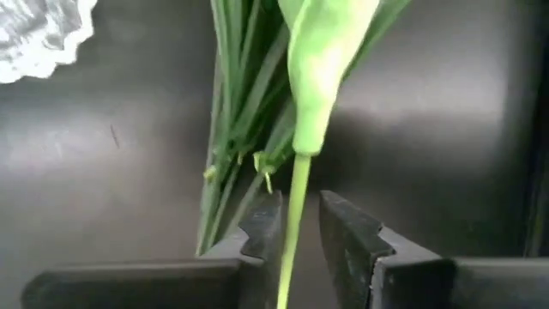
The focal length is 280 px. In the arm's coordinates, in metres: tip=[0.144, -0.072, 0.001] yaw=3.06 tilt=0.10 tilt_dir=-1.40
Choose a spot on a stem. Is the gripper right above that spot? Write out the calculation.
Stem: at (302, 163)
Where the gripper would land: (305, 194)
Offset right in the image: about -0.003 m
Offset up in the image: about 0.020 m
Image right, in the arm's axes = (cos(yaw), sin(yaw)) = (cos(3.06), sin(3.06)) = (-0.997, 0.082)
Image up, in the arm's axes = (-sin(yaw), cos(yaw)) = (-0.082, -0.997)
Move = offset right * image right + offset up * image up = -0.003 * (-0.997, 0.082) + 0.020 * (-0.082, -0.997) = (0.001, -0.020) m
Goal = tip + move = (0.144, -0.072) + (0.001, -0.020) = (0.145, -0.092) m
Length of the move = sqrt(0.001^2 + (-0.020)^2) = 0.02002 m
Lined up (within 0.02 m)? 0.02002 >= 0.02, so no
